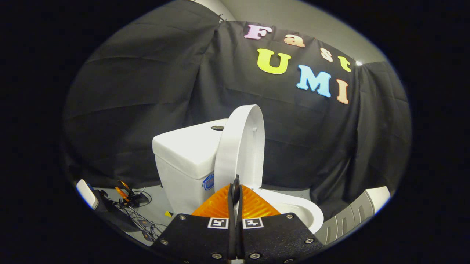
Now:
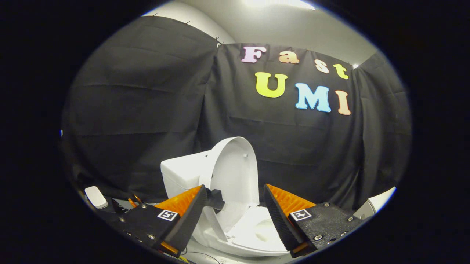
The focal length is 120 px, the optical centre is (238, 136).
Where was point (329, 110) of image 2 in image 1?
[328, 95]
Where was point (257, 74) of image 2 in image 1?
[259, 50]
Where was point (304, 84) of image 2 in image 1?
[307, 67]
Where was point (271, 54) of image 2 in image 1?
[276, 35]
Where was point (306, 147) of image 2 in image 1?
[302, 128]
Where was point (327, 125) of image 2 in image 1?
[325, 110]
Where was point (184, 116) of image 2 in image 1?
[176, 86]
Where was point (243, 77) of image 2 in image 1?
[245, 51]
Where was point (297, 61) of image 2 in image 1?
[303, 45]
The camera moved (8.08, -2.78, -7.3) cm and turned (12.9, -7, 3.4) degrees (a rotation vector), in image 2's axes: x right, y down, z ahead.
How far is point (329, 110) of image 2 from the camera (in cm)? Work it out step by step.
In image 1: (328, 95)
Lens distortion: too large to triangulate
Depth by eye ~ 97.5 cm
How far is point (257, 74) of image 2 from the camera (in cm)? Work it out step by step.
In image 1: (259, 50)
Lens distortion: too large to triangulate
Depth by eye ~ 120.4 cm
